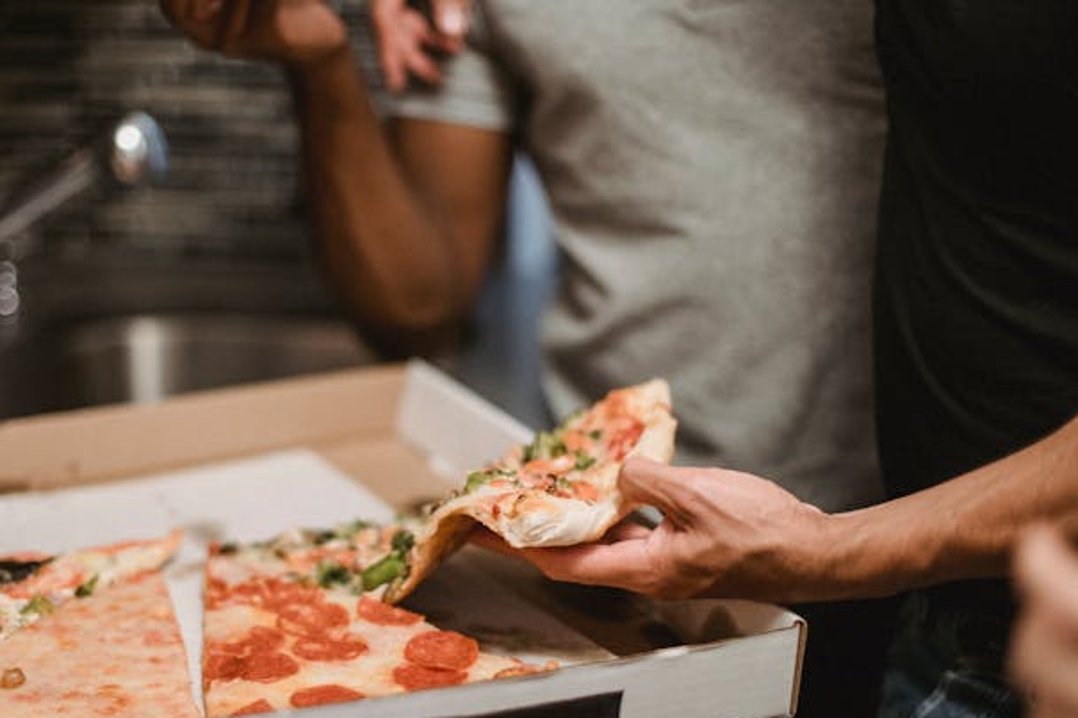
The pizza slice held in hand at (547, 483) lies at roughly 106.7 centimetres from the camera.
